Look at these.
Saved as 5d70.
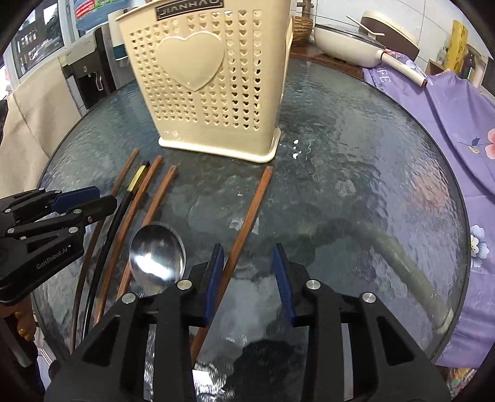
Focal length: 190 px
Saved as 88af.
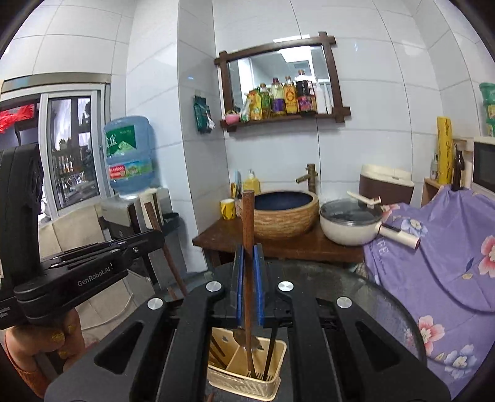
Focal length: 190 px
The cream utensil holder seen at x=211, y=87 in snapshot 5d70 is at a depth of 12.5 centimetres.
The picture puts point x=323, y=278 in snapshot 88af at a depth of 53.3 centimetres.
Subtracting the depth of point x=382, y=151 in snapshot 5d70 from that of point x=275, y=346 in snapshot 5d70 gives -10.5 centimetres.
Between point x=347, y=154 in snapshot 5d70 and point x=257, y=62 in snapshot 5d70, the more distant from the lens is point x=347, y=154 in snapshot 5d70.
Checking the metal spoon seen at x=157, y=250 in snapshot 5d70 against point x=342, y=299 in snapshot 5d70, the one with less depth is point x=342, y=299 in snapshot 5d70.
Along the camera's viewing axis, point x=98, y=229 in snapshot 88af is 84.4 centimetres out.
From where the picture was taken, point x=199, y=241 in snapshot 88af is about 90.0 centimetres away.
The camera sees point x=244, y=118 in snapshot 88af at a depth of 101.7 centimetres.
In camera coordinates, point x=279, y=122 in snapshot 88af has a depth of 103.8 centimetres.
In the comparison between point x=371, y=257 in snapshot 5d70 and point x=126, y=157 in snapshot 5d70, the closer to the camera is point x=371, y=257 in snapshot 5d70.
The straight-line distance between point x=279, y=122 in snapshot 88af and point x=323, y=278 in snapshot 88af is 86.5 centimetres.
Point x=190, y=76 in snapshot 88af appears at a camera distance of 84.2 centimetres.
